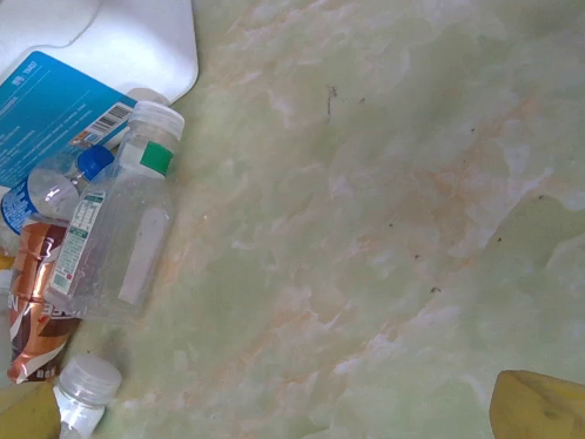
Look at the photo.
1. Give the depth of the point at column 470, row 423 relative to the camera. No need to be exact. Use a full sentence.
The point at column 470, row 423 sits 20 centimetres from the camera.
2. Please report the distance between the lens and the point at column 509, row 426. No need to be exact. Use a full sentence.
From the viewpoint of this photo, the point at column 509, row 426 is 9 centimetres away.
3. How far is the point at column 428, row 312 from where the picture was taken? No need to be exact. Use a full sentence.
The point at column 428, row 312 appears at a camera distance of 22 centimetres.
